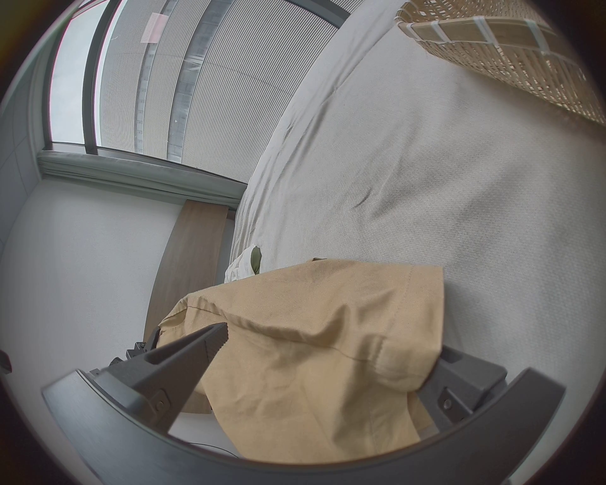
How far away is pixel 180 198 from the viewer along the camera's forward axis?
1174 millimetres

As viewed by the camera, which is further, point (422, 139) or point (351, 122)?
point (351, 122)

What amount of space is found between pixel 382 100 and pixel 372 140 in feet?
0.235

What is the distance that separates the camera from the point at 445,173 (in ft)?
0.333

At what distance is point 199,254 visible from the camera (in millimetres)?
1037

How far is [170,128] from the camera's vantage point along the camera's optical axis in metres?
0.826

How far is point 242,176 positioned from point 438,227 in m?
1.415

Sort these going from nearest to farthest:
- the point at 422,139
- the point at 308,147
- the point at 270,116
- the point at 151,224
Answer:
the point at 422,139 < the point at 308,147 < the point at 270,116 < the point at 151,224

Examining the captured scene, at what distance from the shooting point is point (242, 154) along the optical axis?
3.650 feet

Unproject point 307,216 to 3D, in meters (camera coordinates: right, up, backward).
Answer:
(0.008, 0.049, -0.292)

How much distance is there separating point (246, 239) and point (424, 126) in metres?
0.716

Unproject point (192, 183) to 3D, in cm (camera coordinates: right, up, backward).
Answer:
(-86.0, 46.8, -108.7)

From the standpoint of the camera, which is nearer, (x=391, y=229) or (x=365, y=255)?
(x=391, y=229)

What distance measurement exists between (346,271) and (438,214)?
0.093 metres

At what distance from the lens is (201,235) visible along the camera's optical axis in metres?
1.121

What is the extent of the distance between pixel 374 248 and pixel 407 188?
0.219 feet

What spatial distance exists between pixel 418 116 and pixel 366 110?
0.339 feet

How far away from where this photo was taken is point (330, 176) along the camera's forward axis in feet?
0.813

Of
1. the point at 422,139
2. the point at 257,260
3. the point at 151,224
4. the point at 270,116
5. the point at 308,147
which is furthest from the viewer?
the point at 151,224

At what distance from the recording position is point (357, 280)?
0.133 meters

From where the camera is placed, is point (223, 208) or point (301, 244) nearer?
point (301, 244)

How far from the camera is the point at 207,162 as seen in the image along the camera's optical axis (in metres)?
1.112

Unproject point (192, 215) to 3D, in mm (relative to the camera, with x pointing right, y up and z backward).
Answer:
(-902, 231, -1173)
